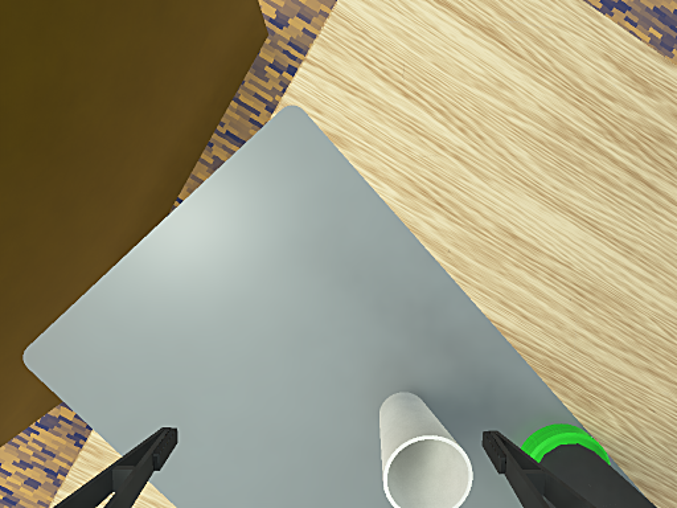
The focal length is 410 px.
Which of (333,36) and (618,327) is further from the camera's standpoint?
(618,327)

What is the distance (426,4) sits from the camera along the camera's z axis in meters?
0.378

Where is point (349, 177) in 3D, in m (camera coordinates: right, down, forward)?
(0.011, -0.072, 0.391)

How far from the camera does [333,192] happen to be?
1.286ft

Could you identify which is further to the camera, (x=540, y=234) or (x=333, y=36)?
(x=540, y=234)

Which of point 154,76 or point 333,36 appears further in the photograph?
point 154,76

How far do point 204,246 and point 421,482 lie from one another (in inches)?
11.39

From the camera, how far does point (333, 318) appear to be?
0.405 metres

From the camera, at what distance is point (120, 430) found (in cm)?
40.8

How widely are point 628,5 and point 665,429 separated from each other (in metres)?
1.088

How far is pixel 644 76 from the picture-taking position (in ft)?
1.287

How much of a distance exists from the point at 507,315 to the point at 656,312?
0.507 feet

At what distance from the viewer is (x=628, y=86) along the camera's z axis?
393mm

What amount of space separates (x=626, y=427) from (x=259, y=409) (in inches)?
15.01

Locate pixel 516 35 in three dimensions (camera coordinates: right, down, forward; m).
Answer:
(0.166, -0.205, 0.384)

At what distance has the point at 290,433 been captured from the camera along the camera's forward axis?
0.416 metres

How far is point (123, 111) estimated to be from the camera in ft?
2.038
